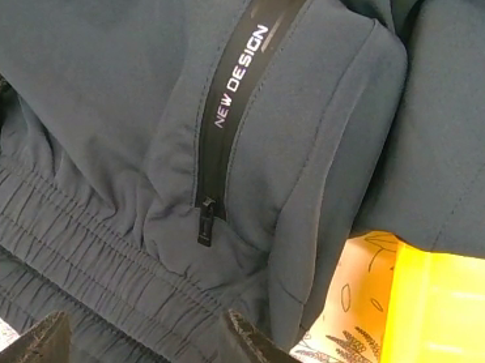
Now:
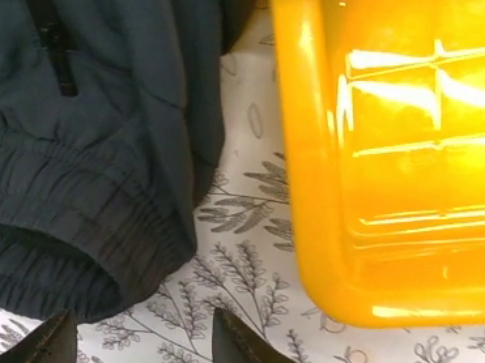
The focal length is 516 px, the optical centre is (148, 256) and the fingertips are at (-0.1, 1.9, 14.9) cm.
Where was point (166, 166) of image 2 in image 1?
[276, 333]
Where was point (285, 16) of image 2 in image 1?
[405, 274]
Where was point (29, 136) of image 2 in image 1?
[162, 266]
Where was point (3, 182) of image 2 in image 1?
[132, 297]
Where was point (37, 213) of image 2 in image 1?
[160, 338]
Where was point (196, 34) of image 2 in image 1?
[325, 245]
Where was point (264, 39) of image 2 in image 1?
[369, 239]
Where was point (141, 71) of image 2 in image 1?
[280, 267]
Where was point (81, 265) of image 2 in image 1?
out of view
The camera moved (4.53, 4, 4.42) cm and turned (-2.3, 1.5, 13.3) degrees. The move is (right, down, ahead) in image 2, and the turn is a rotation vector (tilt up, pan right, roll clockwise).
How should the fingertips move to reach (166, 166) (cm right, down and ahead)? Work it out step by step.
Same point in image 1: (276, 333)
Lens distortion: small
With the camera's turn undone = (276, 333) rotated by (2.3, -1.5, -13.3) degrees = (273, 282)
Disparity in y = 282 - 166 = 116 px
Pixels from centre = 282 - 256 = 26 px
Depth = (focal length · move down - pixels from centre · move ahead) / disparity = (516 · 4 - 26 · 4.42) / 116 = (2064 - 114.92) / 116 = 1949.08 / 116 = 16.8 cm
Right of the camera = (x - centre x) · depth / focal length = (166 - 148) · 16.8 / 516 = 0.6 cm
Down from the camera = (y - centre y) · depth / focal length = (166 - 256) · 16.8 / 516 = -2.9 cm
From the fingertips = (right, down, depth) - fingertips = (0.6, -2.9, 16.8) - (-0.1, 1.9, 14.9) = (0.7, -4.8, 1.9) cm
If I closed now, would that point be between the fingertips? no
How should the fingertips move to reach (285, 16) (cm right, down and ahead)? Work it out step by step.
Same point in image 1: (405, 274)
Lens distortion: small
With the camera's turn undone = (405, 274) rotated by (2.3, -1.5, -13.3) degrees = (384, 196)
Disparity in y = 196 - 16 = 180 px
Pixels from centre = 196 - 256 = -60 px
Depth = (focal length · move down - pixels from centre · move ahead) / disparity = (516 · 4 - (-60) · 4.42) / 180 = (2064 - (-265.2)) / 180 = 2329.2 / 180 = 12.9 cm
Right of the camera = (x - centre x) · depth / focal length = (285 - 148) · 12.9 / 516 = 3.4 cm
Down from the camera = (y - centre y) · depth / focal length = (16 - 256) · 12.9 / 516 = -6.0 cm
From the fingertips = (right, down, depth) - fingertips = (3.4, -6.0, 12.9) - (-0.1, 1.9, 14.9) = (3.5, -7.9, -2.0) cm
If I closed now, would that point be between the fingertips? no
